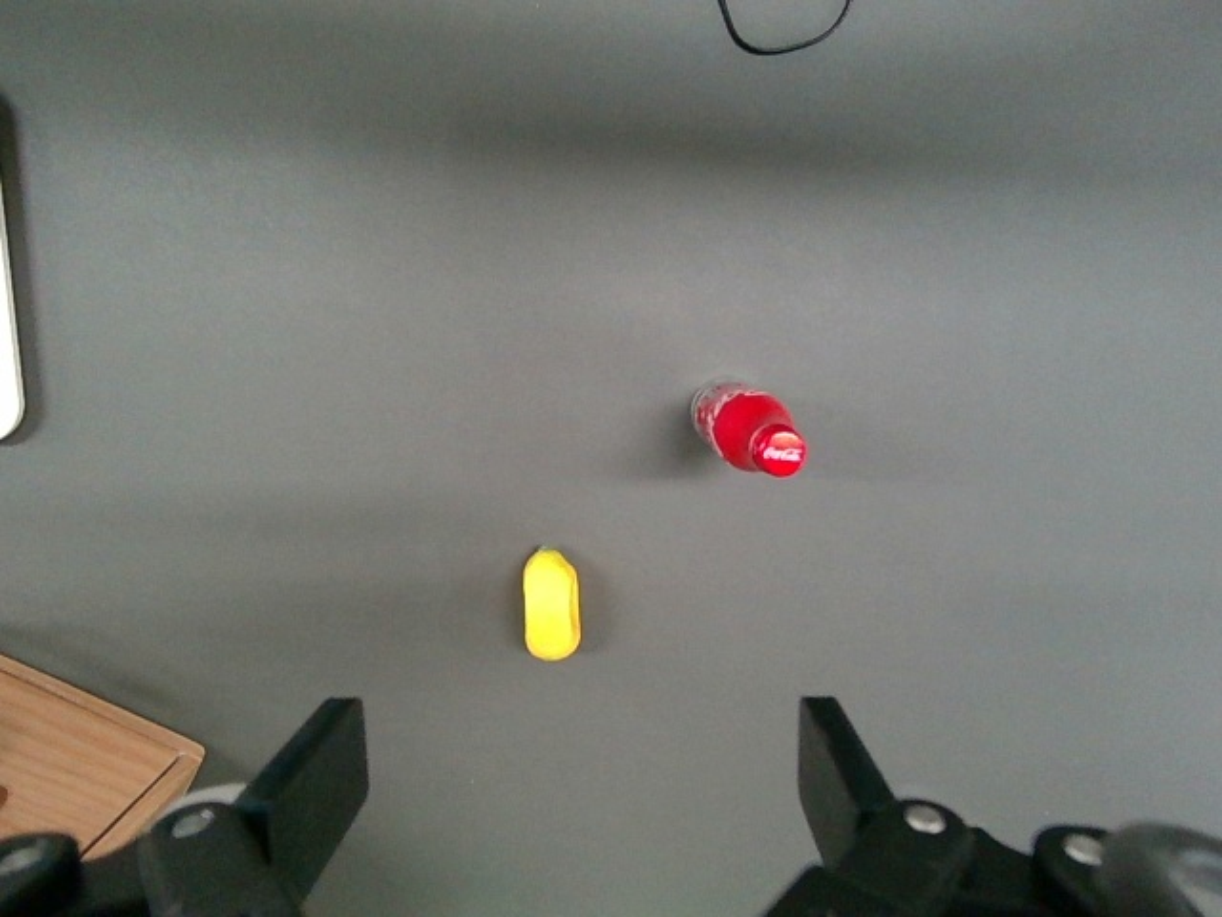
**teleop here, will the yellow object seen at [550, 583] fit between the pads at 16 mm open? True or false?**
false

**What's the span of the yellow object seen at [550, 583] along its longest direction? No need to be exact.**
84 mm

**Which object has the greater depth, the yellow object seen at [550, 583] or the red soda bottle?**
the yellow object

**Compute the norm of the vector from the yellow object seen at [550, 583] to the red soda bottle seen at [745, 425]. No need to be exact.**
201 mm

